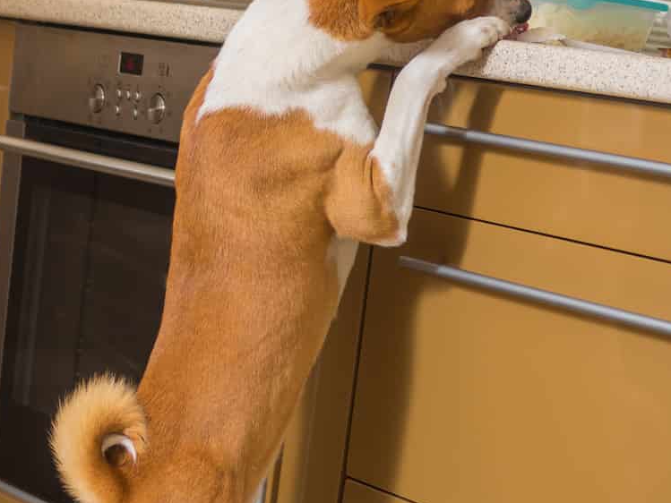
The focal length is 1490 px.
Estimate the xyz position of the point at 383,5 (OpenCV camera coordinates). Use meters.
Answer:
(0.05, -0.26, 1.55)

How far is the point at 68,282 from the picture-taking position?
217 centimetres

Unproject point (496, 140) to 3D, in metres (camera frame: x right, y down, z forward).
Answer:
(0.17, -0.12, 1.59)

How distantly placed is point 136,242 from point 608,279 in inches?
30.6

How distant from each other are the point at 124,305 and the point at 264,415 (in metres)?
0.50

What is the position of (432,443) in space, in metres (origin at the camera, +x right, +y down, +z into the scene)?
(0.11, 0.22, 1.67)

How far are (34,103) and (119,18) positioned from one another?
24 centimetres

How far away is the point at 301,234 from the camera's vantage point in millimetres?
1618

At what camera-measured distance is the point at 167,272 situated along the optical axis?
6.13 ft

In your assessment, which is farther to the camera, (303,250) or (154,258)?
(154,258)

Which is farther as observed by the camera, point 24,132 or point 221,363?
point 24,132

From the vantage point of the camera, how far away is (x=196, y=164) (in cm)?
165

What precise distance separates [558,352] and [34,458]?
3.20 ft

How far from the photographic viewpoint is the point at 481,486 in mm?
1615

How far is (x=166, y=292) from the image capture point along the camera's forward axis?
181 centimetres

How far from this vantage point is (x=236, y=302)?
161 cm

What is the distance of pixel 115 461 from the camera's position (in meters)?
1.61

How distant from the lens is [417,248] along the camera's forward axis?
1.70 meters

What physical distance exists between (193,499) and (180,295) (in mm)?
228

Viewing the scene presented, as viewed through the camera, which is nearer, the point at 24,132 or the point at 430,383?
the point at 430,383

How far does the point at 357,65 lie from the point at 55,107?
0.67 meters
